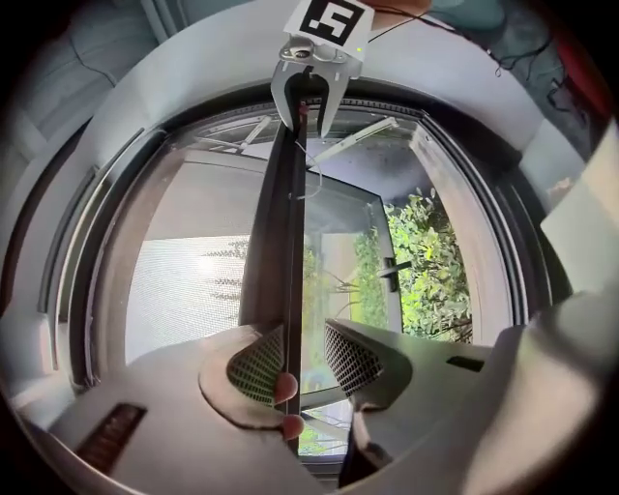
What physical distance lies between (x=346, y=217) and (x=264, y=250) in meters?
0.447

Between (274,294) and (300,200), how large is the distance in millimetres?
89

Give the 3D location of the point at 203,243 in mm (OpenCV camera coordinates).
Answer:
(-259, -11, 319)

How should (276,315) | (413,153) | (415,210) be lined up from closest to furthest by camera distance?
(276,315) < (413,153) < (415,210)

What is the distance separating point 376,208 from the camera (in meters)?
0.554

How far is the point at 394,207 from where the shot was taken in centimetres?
61.7

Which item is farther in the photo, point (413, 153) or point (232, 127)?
point (413, 153)

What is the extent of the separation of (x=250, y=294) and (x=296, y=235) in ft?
0.203

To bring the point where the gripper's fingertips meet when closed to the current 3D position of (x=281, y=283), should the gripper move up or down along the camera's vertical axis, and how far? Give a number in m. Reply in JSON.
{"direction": "up", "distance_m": 0.025}

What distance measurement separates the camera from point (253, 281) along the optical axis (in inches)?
4.30

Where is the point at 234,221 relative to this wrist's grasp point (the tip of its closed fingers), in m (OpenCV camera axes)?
(-0.206, -0.123, 0.258)

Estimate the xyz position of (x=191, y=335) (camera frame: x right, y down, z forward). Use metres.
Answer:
(-0.252, 0.193, 0.240)

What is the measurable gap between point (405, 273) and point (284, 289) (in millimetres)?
596

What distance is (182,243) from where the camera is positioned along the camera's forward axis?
0.982ft

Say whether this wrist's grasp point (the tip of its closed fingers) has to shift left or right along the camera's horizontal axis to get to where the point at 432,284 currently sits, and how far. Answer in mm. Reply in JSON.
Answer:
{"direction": "right", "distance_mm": 418}

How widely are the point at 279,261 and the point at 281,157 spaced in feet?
0.401

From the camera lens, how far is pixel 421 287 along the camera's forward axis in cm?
45.4

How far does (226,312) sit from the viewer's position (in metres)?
0.284

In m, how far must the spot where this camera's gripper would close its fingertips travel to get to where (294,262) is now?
0.046

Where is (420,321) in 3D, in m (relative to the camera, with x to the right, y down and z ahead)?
(0.409, 0.271, 0.426)

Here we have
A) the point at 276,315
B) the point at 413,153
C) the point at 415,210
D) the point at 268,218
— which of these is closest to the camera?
the point at 276,315

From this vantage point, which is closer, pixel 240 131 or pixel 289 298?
pixel 289 298

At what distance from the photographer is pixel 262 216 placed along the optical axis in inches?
4.91

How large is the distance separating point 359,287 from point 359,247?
139 mm

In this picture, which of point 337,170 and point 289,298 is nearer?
point 289,298

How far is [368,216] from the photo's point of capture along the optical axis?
56.4cm

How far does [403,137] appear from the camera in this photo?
0.343 meters
